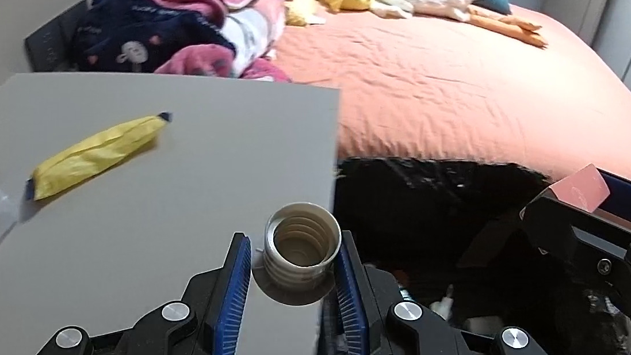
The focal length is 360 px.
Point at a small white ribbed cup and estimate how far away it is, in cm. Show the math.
Pixel: (303, 234)
Edge pixels: (279, 285), (318, 206)
Apparent span = √((318 − 279)² + (285 − 206)²) = 88 px
Physical span ≈ 2.9 cm
Depth = focal length × physical span / apparent span = 360 × 2.9 / 88 = 11.9 cm
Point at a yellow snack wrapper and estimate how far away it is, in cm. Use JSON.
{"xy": [111, 145], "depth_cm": 28.4}
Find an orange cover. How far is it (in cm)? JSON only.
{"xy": [428, 88], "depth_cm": 94.2}
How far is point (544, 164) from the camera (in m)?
0.77
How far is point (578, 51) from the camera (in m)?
1.33
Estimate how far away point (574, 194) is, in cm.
10.6
